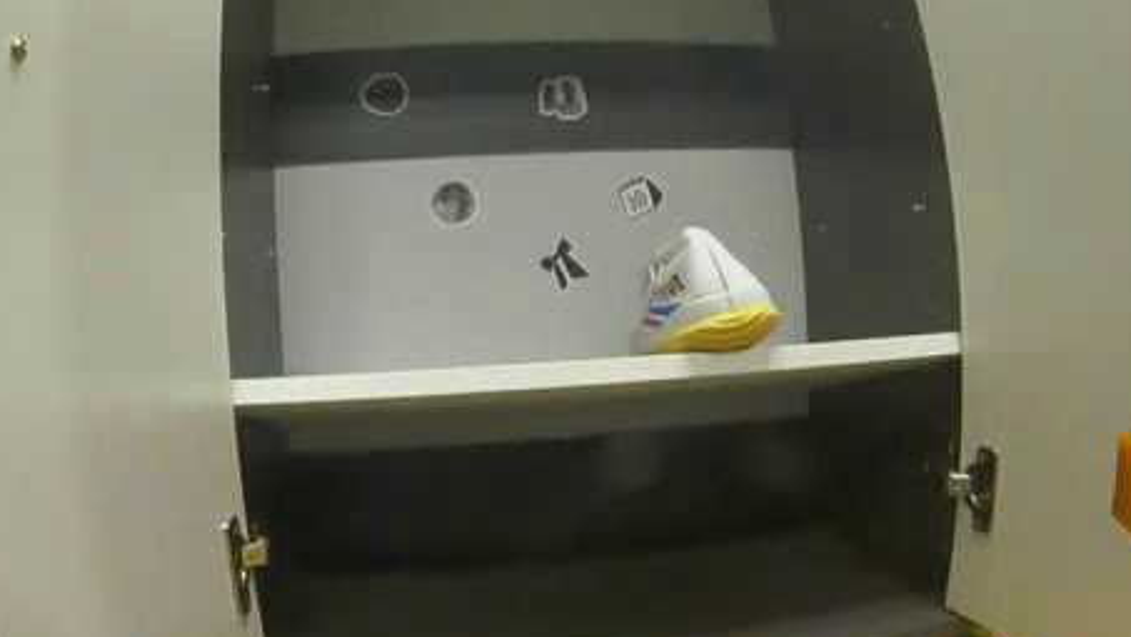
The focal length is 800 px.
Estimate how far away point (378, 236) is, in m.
0.67
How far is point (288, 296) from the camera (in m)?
0.67
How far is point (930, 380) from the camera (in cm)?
46.3
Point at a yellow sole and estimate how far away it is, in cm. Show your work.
Location: (750, 323)
Edges: (659, 349), (783, 318)
Apparent size = sqrt((783 - 659)**2 + (349 - 318)**2) = 128 px
Real size ~ 7.0 cm
Distance = focal length * real size / apparent size = 800 * 7.0 / 128 = 43.8 cm
